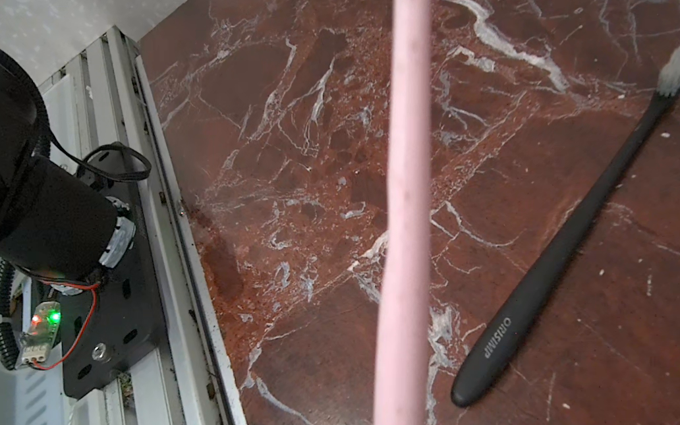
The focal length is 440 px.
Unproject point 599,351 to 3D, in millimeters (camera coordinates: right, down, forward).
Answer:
(104, 52, 161)

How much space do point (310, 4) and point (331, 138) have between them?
0.15m

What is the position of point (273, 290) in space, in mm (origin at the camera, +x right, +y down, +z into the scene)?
(-37, 43, 257)

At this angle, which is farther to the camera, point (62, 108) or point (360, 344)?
point (62, 108)

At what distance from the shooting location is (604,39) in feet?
0.78

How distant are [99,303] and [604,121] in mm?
315

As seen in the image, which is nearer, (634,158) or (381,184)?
(634,158)

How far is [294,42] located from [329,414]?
27.9cm

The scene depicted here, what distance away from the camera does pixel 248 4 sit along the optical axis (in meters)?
0.45

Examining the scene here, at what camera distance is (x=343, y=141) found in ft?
0.96

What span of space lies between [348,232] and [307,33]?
0.19m

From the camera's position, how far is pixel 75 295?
1.047 feet

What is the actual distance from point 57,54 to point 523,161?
54.8cm

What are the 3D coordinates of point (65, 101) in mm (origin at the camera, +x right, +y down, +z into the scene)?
(-281, -104, 518)

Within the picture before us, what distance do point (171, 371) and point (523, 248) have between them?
0.21 metres

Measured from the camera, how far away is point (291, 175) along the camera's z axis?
0.30m

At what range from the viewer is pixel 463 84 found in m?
0.27

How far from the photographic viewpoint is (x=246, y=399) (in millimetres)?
228

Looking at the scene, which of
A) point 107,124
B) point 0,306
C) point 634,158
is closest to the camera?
point 634,158

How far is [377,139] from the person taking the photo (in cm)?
28.1

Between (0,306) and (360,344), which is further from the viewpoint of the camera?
(0,306)

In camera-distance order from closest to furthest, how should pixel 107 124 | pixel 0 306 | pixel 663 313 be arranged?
pixel 663 313, pixel 0 306, pixel 107 124

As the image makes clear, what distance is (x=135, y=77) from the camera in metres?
0.49
